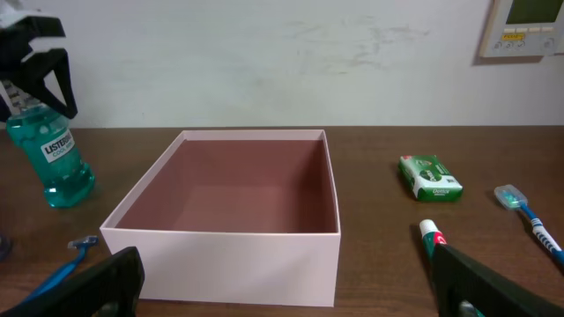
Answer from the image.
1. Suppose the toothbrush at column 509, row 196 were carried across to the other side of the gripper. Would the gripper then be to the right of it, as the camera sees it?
yes
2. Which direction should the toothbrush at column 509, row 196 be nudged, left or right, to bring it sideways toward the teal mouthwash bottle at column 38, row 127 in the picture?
left
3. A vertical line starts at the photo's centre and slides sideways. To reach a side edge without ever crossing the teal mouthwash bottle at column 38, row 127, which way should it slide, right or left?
right
